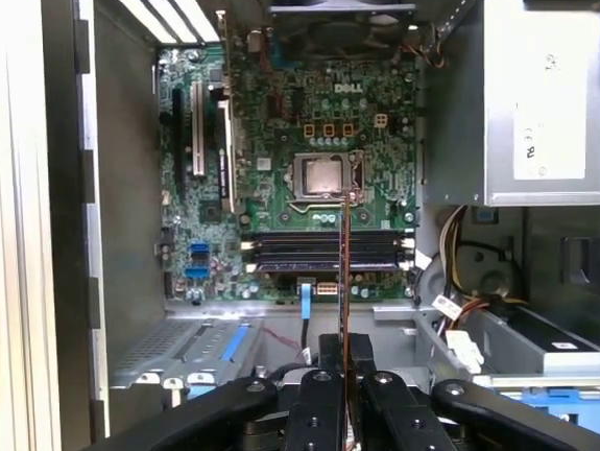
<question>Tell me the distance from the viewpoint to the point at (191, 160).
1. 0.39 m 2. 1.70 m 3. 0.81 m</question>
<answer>1.</answer>
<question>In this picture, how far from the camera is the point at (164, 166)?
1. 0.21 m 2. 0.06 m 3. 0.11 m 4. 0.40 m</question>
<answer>4.</answer>
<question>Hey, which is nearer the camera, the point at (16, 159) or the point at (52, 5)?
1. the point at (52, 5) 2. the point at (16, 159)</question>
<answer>1.</answer>
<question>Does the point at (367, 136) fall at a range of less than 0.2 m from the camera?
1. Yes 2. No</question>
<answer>2.</answer>
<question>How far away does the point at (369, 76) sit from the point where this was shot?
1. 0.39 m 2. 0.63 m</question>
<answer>1.</answer>
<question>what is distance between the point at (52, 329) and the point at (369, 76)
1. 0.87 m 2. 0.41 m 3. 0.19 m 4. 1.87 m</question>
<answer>2.</answer>
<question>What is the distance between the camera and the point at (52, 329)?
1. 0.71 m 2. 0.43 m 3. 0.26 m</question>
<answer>2.</answer>
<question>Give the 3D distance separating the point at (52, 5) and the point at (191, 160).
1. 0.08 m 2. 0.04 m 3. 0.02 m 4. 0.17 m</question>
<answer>4.</answer>
